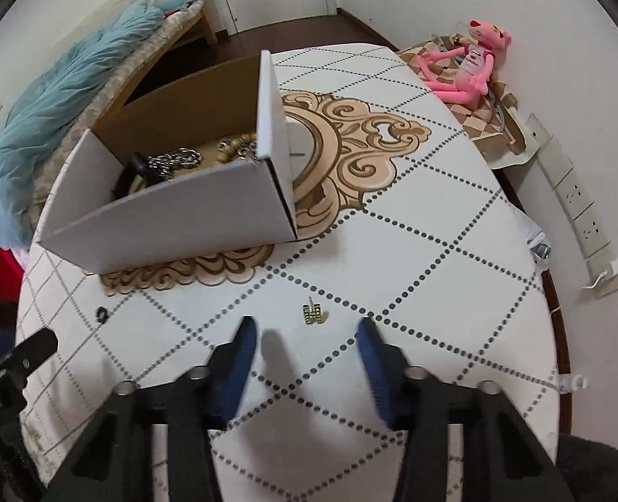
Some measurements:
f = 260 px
So is the spot at pixel column 297, row 132 further from the camera than 400 mm, would you say?
No.
For the spot at pixel column 407, row 169 and the spot at pixel column 330, row 42, which is farther from the camera?
The spot at pixel column 330, row 42.
Find the distance between the spot at pixel column 414, row 155 and the camera. Answer in millimetres.
173 mm.
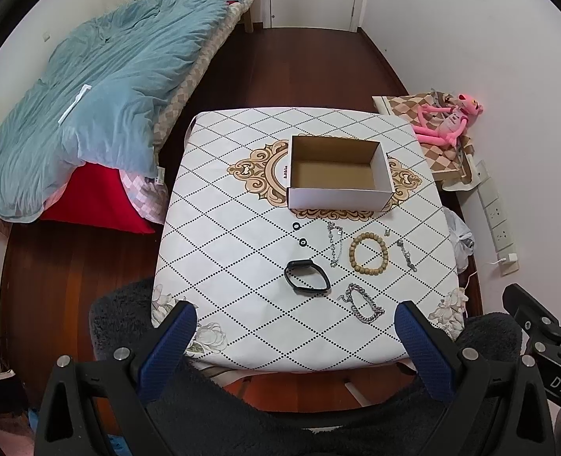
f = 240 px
So is the spot at pixel column 323, row 293 further from the camera than 800 mm, would you say?
No.
For the spot at pixel column 404, row 163 and the spot at pixel column 450, row 107, which is farther from the camera?
The spot at pixel column 450, row 107.
Find the distance between the spot at pixel column 119, row 185 and the camera. Answer in millimetres.
523 mm.
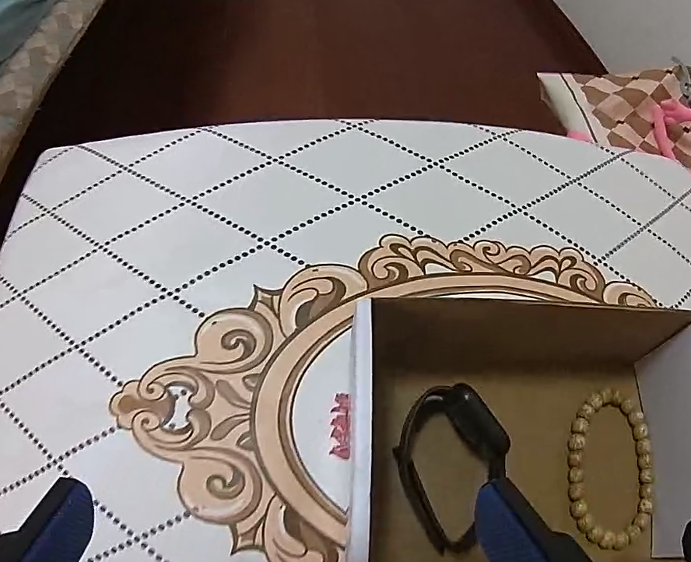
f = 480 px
So is the spot at pixel column 25, row 359 further from the camera than 90 mm, would you say?
Yes.
For the spot at pixel column 129, row 249 and the spot at pixel column 460, row 469, which is farther from the camera?
The spot at pixel column 129, row 249.
Find the distance between the spot at pixel column 236, row 238 and the camera. Answer in millimetres.
279 mm.
